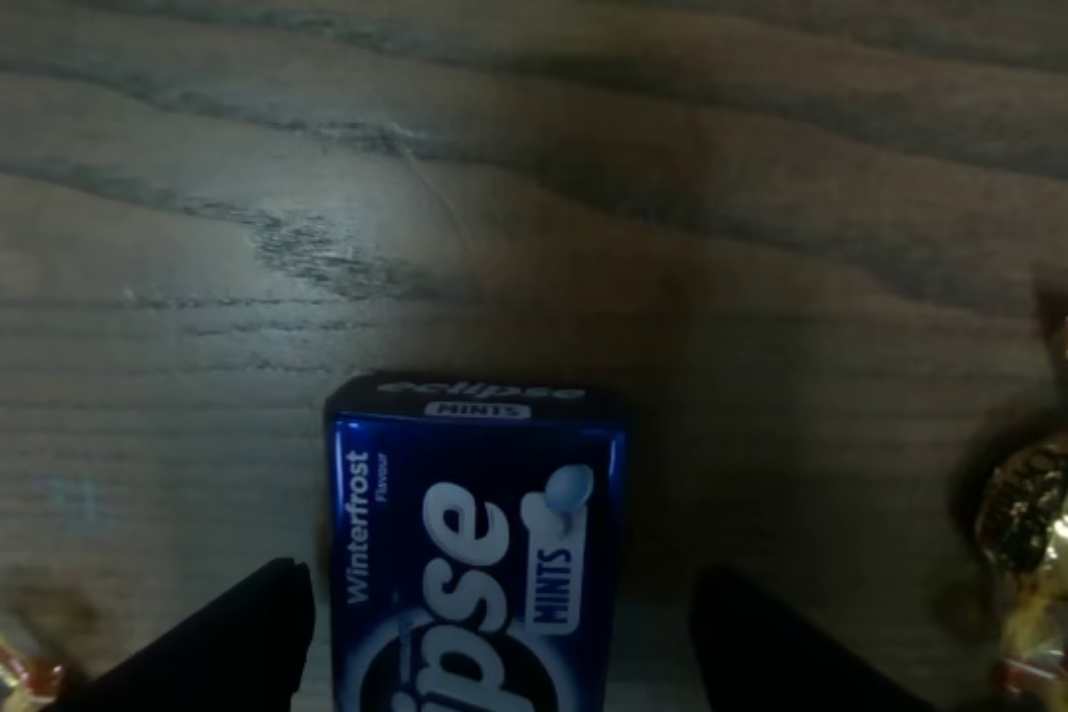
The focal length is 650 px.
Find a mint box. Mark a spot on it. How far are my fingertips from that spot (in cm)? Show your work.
Where the fingertips would meet: at (516, 561), depth ≈ 9.9 cm
Mint box: at (475, 534), depth ≈ 8.2 cm
Forward = object depth − fingertip depth = 8.2 − 9.9 = -1.7 cm
Right of the fingertips ≈ -0.5 cm
Down from the fingertips ≈ -0.9 cm
Total distance = √(forward² + right² + down²) = √((-1.7)² + (-0.5)² + (-0.9)²) = 2.0 cm
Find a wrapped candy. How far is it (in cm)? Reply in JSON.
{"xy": [1065, 505], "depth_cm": 9.1}
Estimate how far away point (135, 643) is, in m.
0.110
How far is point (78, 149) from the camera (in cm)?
9.7
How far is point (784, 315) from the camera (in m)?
0.100
